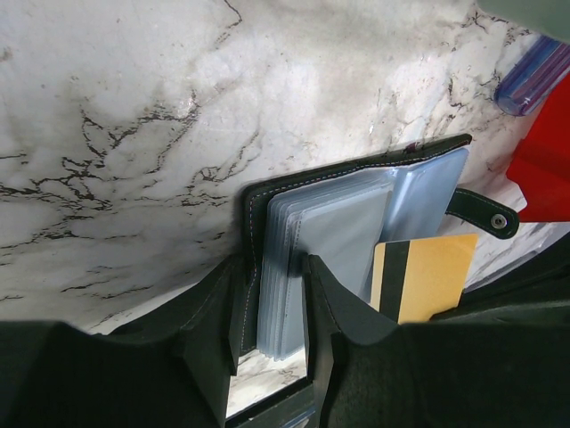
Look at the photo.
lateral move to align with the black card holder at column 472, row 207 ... Right by 12.9 centimetres.
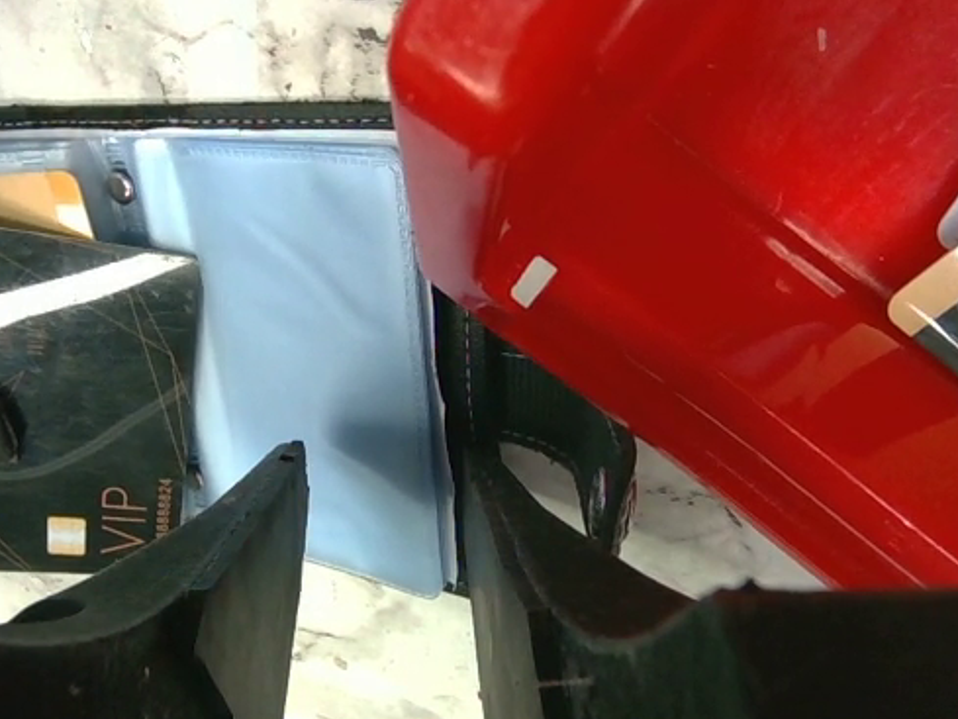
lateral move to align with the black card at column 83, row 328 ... Left by 6.3 centimetres.
